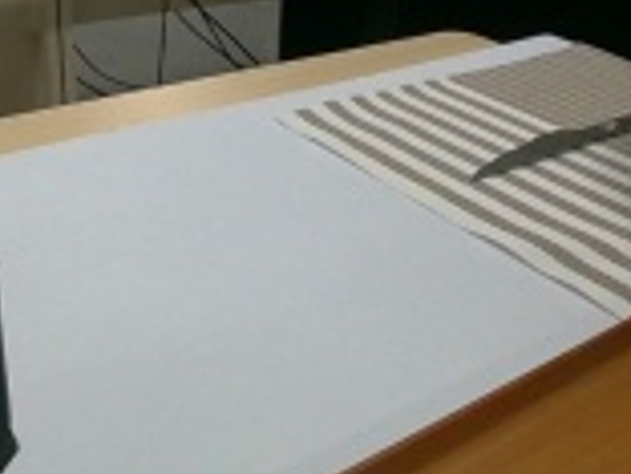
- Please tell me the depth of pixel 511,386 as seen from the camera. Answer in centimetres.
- The distance between the lens and pixel 511,386 is 32.0cm.
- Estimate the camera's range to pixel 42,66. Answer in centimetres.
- Along the camera's viewing axis, pixel 42,66 is 131.0cm out.
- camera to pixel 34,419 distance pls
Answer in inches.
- Pixel 34,419 lies at roughly 12.1in from the camera.
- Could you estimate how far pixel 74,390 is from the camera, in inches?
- The range from the camera to pixel 74,390 is 12.7in.
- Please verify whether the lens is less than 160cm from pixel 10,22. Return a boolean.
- True
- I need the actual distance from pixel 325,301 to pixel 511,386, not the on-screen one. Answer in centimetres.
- The actual distance between pixel 325,301 and pixel 511,386 is close to 9.6cm.
